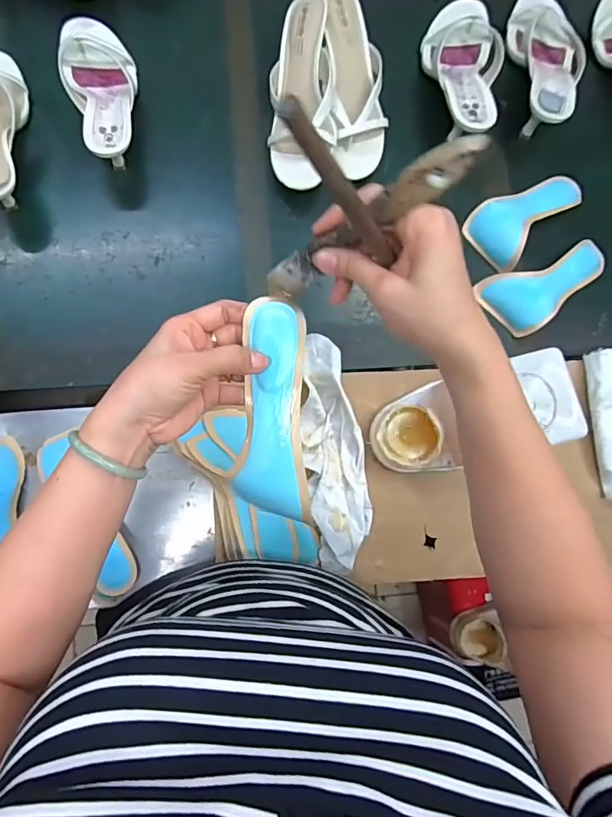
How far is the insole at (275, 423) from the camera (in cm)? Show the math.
Edges: (265, 297), (271, 513)
Physical size across the view ≈ 16.2 cm
Size in pixels = sqrt((271 - 265)^2 + (513 - 297)^2) = 216 px
Focal length ≈ 490 px
Depth = focal length * physical size / size in pixels = 490 * 16.2 / 216 = 36.8 cm
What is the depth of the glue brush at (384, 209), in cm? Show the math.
Edges: (272, 297), (486, 135)
Physical size across the view ≈ 16.8 cm
Size in pixels = sqrt((486 - 272)^2 + (297 - 135)^2) = 268 px
Depth = focal length * physical size / size in pixels = 490 * 16.8 / 268 = 30.7 cm
